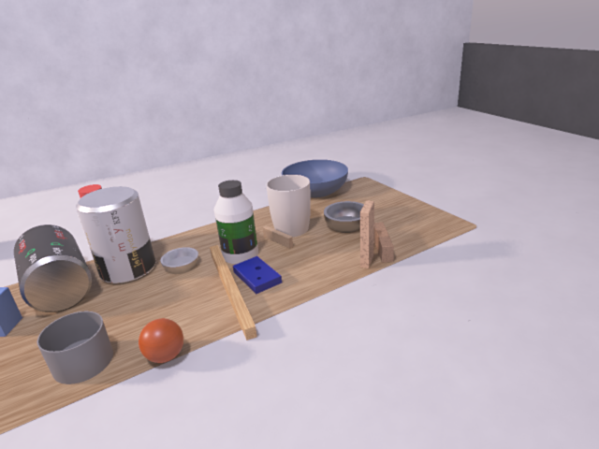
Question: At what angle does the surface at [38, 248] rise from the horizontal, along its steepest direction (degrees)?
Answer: 7

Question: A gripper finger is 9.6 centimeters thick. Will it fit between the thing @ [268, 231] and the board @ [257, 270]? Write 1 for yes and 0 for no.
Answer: 0

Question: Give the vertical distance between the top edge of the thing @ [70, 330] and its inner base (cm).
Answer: 3.5

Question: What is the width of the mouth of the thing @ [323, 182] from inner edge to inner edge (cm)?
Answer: 11.6

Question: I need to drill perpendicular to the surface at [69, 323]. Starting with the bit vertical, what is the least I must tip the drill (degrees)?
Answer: 89

